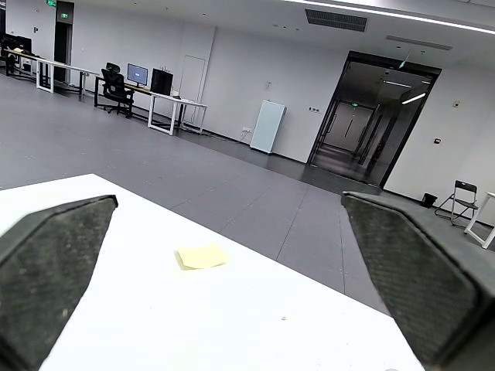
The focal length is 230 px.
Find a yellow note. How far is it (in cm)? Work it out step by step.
Location: (201, 257)
Opposite edges: (181, 260), (225, 253)
Apparent span = sqrt((225 - 181)^2 + (260 - 253)^2) = 45 px
Real span: about 8.3 cm
Distance from the camera = focal length * real span / apparent span = 230 * 8.3 / 45 = 42.4 cm
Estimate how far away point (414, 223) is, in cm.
6.1
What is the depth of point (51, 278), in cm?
6.2
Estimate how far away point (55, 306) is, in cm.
6.4
